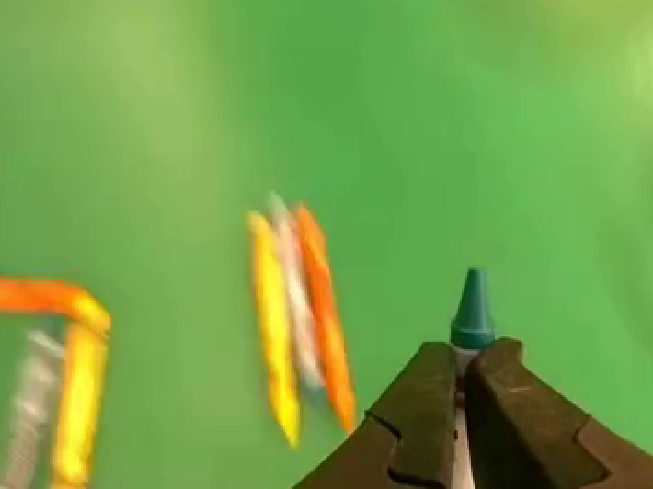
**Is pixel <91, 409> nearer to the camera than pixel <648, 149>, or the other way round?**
Pixel <91, 409>

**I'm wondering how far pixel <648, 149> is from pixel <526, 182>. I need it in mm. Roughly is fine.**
69 mm

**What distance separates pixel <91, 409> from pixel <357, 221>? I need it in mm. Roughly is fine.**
133 mm

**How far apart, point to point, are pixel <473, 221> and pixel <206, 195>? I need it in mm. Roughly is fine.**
122 mm

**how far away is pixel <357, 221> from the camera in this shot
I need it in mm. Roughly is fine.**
275 mm

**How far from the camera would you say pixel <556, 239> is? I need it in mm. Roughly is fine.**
270 mm

